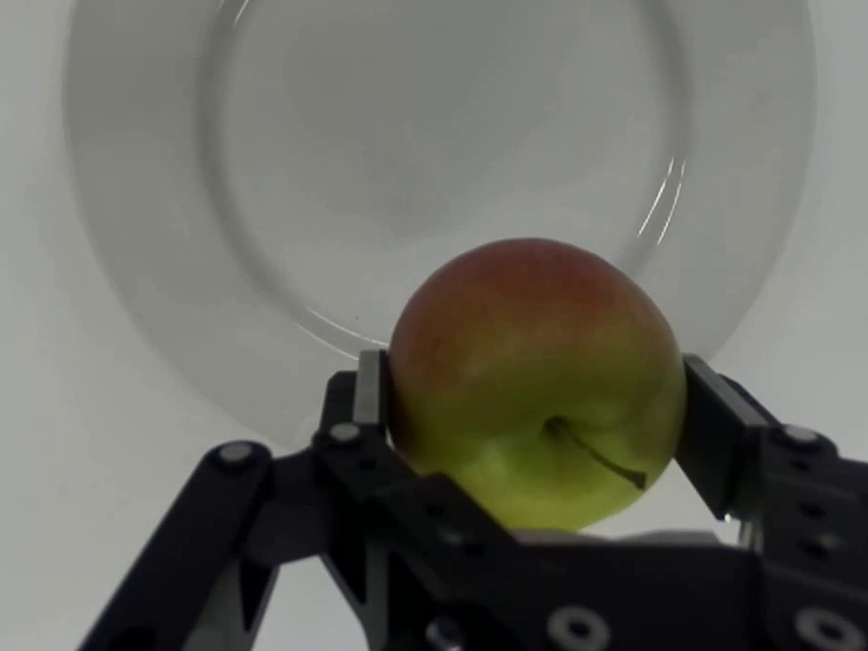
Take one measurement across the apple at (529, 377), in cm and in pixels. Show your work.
Actual size ~ 6.8 cm
Endpoints: (408, 301), (667, 464)
Size in the image = sqrt((667 - 408)**2 + (464 - 301)**2) = 306 px
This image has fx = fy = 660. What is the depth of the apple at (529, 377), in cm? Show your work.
Distance = focal length * actual size / size in the image = 660 * 6.8 / 306 = 14.7 cm
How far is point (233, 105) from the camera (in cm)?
23.1
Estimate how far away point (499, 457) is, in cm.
13.7
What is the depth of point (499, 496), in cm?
13.8
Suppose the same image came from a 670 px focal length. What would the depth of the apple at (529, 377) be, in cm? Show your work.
Distance = focal length * actual size / size in the image = 670 * 6.8 / 306 = 14.9 cm
